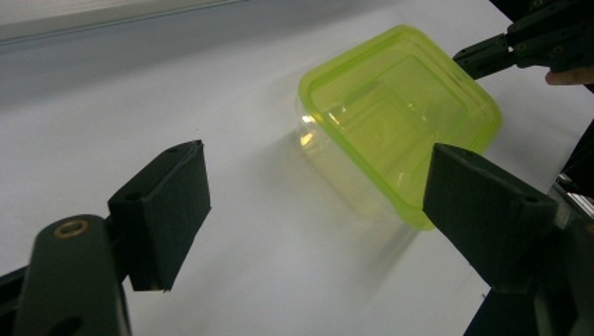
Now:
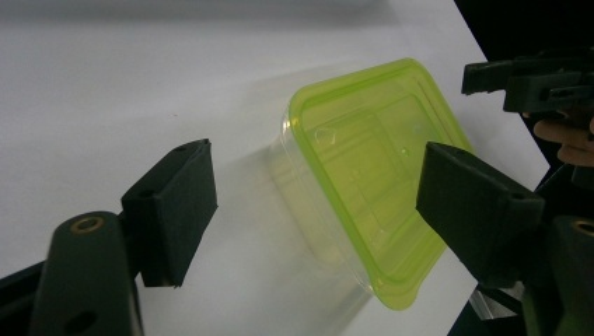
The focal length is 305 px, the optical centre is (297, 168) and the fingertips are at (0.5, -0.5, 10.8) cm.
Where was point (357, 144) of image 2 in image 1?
[374, 112]
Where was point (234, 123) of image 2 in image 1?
[257, 120]
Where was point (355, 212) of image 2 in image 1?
[383, 171]
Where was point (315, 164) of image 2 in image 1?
[337, 137]
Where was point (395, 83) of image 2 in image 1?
[393, 49]
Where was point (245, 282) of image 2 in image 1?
[291, 242]
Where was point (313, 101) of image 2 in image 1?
[318, 82]
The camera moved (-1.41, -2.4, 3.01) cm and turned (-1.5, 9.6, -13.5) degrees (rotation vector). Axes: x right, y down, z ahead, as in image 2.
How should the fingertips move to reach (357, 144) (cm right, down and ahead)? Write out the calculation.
Same point in image 1: (374, 112)
Lens distortion: small
With the camera's turn undone = (374, 112) rotated by (1.5, -9.6, 13.5) degrees = (333, 119)
Parallax in y = 119 - 144 = -25 px
Pixels from centre = 119 - 168 = -49 px
Depth = (focal length * move down - pixels from centre * move ahead) / parallax = (305 * (-2.4) - (-49) * 3.01) / (-25) = (-732 - (-147.49)) / (-25) = -584.51 / (-25) = 23.4 cm
Right of the camera = (x - centre x) * depth / focal length = (357 - 297) * 23.4 / 305 = 4.6 cm
Down from the camera = (y - centre y) * depth / focal length = (144 - 168) * 23.4 / 305 = -1.8 cm
From the fingertips = (right, down, depth) - fingertips = (4.6, -1.8, 23.4) - (0.5, -0.5, 10.8) = (4.1, -1.3, 12.6) cm
Would closing now pinch that exact spot? no
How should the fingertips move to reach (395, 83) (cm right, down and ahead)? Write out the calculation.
Same point in image 1: (393, 49)
Lens distortion: small
With the camera's turn undone = (393, 49) rotated by (1.5, -9.6, 13.5) degrees = (365, 64)
Parallax in x = 365 - 395 = -30 px
Pixels from centre = 365 - 297 = 68 px
Depth = (focal length * move right - pixels from centre * move ahead) / parallax = (305 * (-1.41) - 68 * 3.01) / (-30) = (-430.05 - 204.68) / (-30) = -634.73 / (-30) = 21.2 cm
Right of the camera = (x - centre x) * depth / focal length = (395 - 297) * 21.2 / 305 = 6.8 cm
Down from the camera = (y - centre y) * depth / focal length = (83 - 168) * 21.2 / 305 = -5.9 cm
From the fingertips = (right, down, depth) - fingertips = (6.8, -5.9, 21.2) - (0.5, -0.5, 10.8) = (6.3, -5.4, 10.4) cm
Would closing now pinch that exact spot? no
